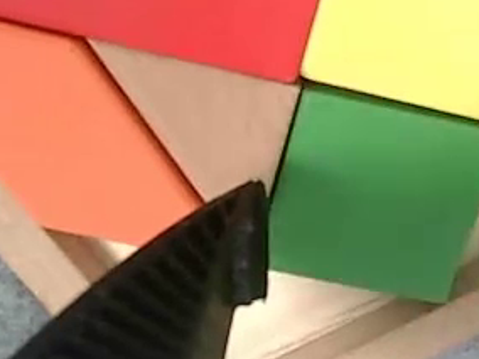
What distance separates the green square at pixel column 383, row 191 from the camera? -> ~5.4 in
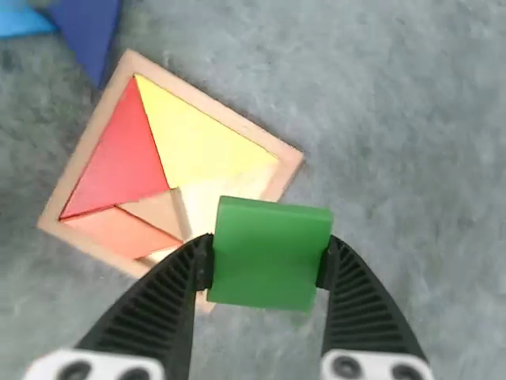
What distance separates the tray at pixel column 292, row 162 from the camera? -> ~9.0 in
